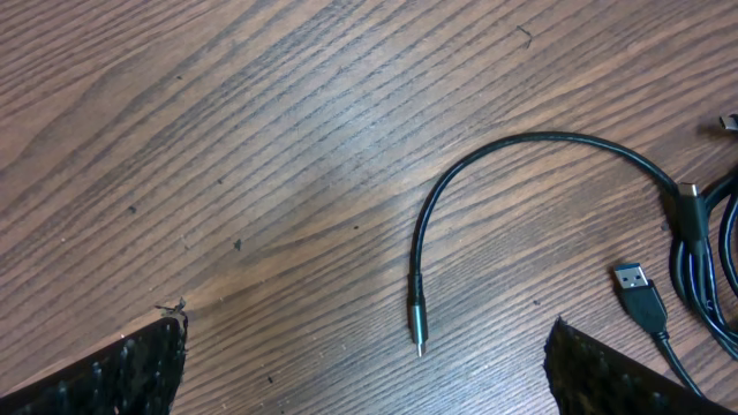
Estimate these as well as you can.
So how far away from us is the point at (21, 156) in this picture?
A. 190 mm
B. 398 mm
A

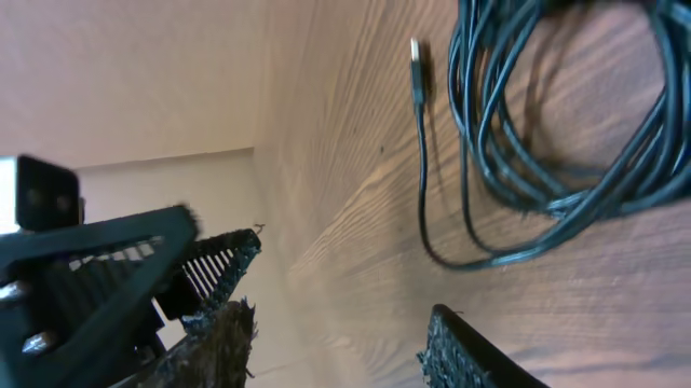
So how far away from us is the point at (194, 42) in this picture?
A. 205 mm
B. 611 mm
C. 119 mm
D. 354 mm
B

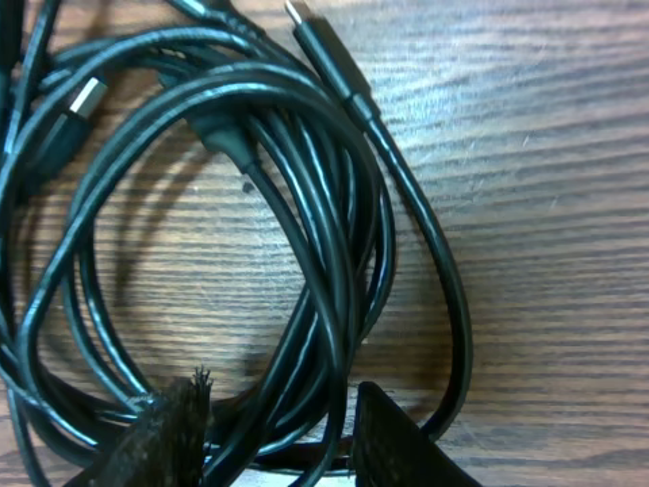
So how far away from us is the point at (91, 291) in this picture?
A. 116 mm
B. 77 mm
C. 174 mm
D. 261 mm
A

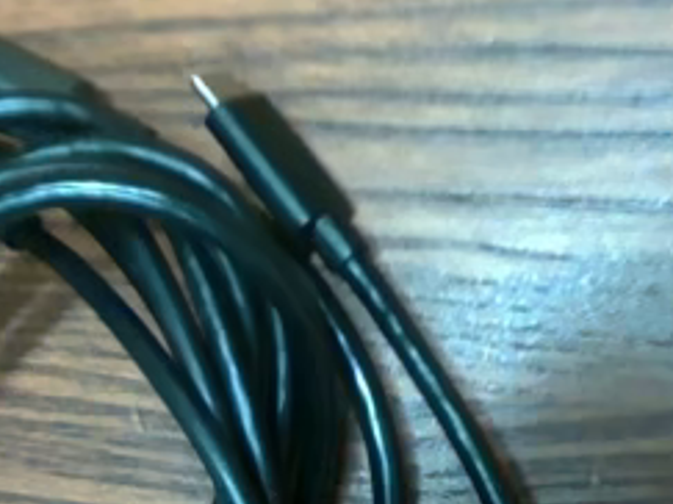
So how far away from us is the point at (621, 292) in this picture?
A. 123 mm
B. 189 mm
A

